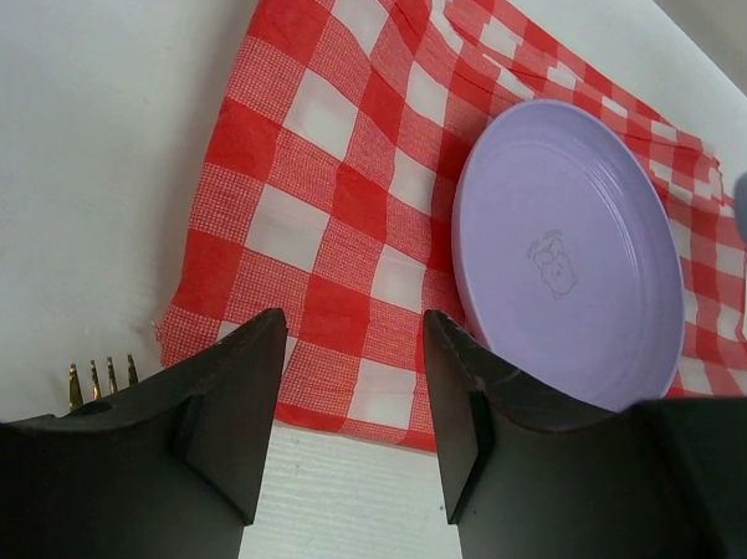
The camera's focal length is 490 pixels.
Were the fork at pixel column 96, row 384 dragged directly toward the gripper, would it drift right or left in this view?
=> right
Sharing only one half of the picture, right or left, which half would mostly show the fork at pixel column 96, row 384?
=> left
